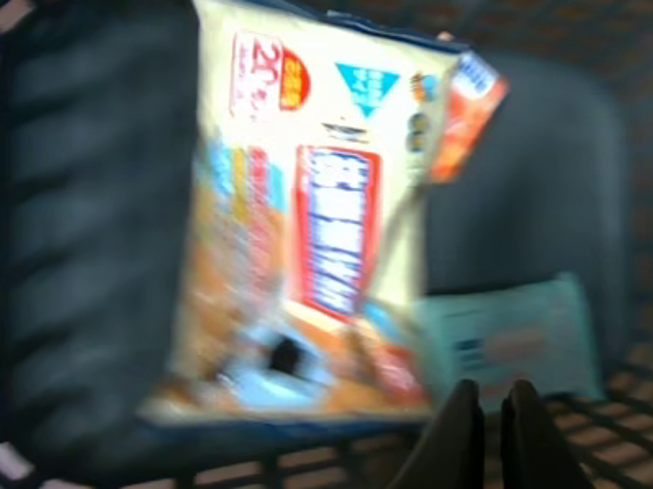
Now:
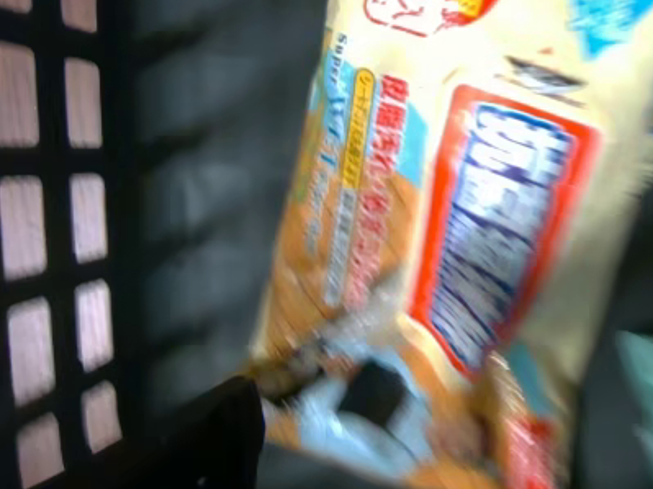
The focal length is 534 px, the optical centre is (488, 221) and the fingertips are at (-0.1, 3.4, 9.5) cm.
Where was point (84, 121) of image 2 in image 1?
out of view
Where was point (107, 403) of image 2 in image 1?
out of view
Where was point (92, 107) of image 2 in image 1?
out of view
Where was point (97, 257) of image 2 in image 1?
out of view
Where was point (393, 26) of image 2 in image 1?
[250, 119]
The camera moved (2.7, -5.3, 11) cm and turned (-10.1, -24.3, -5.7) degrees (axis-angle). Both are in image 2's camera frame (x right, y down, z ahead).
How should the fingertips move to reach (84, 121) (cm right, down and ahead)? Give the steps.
Match in image 1: out of view, so can't triangulate
Estimated depth ≈ 16.4 cm
Right of the camera ≈ -12.6 cm
Down from the camera ≈ -3.1 cm
Offset = (right, down, depth) - fingertips = (-12.6, -3.1, 16.4) - (-0.1, 3.4, 9.5) = (-12.5, -6.5, 6.9) cm
Is that point where the fingertips would close? no
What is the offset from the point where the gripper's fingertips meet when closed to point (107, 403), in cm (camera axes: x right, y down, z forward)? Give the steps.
Match in image 1: out of view, so can't triangulate
Estimated depth ≈ 17.7 cm
Right of the camera ≈ -12.8 cm
Down from the camera ≈ 6.1 cm
Offset = (right, down, depth) - fingertips = (-12.8, 6.1, 17.7) - (-0.1, 3.4, 9.5) = (-12.7, 2.7, 8.2) cm
Is that point where the fingertips would close? no
